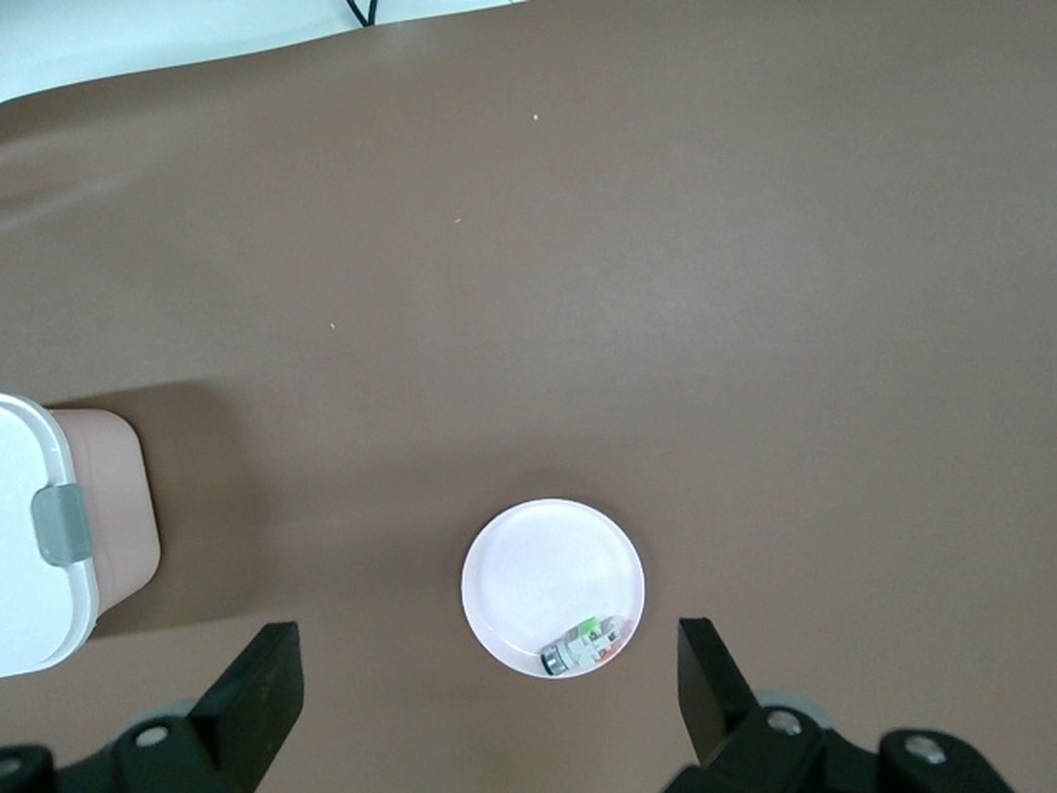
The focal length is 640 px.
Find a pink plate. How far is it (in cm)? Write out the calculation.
Position in the image: (545, 570)
Edge pixels: (461, 588), (644, 588)
Size in the image = 644 - 461 = 183 px
Physical size ≈ 18.4 cm
Distance = focal length · physical size / size in the image = 640 · 18.4 / 183 = 64.3 cm
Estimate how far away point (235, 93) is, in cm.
65.1
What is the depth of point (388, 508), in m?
0.663
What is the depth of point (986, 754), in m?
0.637
